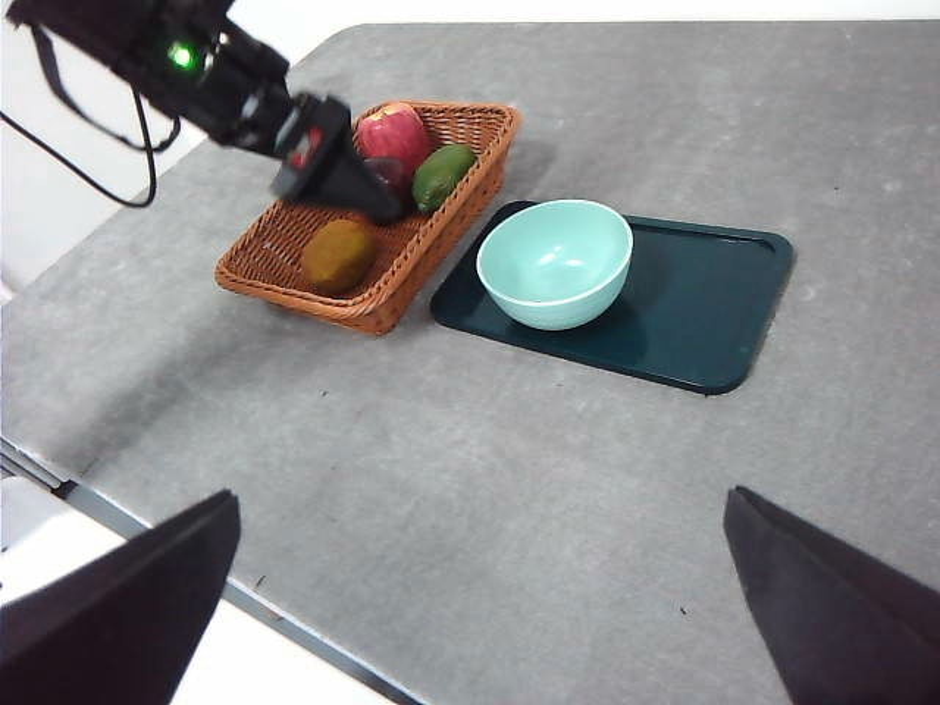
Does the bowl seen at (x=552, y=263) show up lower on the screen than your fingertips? No.
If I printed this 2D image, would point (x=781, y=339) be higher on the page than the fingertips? Yes.
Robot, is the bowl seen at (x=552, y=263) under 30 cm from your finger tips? No.
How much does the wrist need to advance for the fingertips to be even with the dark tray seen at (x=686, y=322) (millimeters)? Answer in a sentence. The axial distance from the jaws to the dark tray seen at (x=686, y=322) is 367 mm.
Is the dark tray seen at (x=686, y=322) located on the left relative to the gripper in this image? No.
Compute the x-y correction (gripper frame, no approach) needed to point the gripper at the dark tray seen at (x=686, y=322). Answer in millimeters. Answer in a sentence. To center the dark tray seen at (x=686, y=322) on the tool axis, the gripper moves 153 mm to the right and 88 mm down.
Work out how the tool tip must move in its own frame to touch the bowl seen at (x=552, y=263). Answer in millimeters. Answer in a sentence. In the gripper's own frame, the offset from the fingertips to the bowl seen at (x=552, y=263) is 60 mm to the right, 61 mm down and 440 mm forward.
